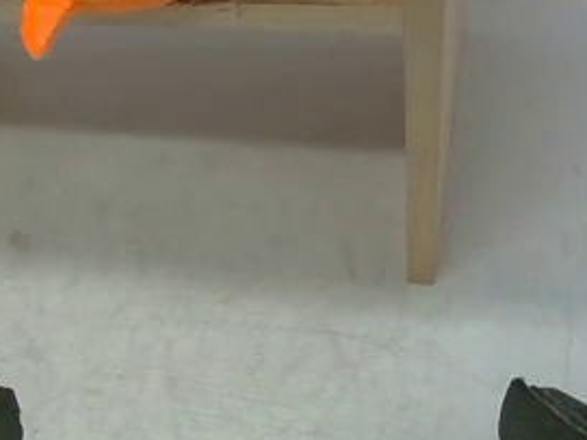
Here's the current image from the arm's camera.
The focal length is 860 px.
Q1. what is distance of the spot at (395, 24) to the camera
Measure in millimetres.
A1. Around 329 mm.

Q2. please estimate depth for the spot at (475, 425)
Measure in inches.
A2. About 17.8 in from the camera.

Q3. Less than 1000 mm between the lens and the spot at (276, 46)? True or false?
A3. True

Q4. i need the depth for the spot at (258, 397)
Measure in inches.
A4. Close to 18.6 in.

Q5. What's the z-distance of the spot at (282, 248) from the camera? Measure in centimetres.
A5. Close to 52.3 cm.

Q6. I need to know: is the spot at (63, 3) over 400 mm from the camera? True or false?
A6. False

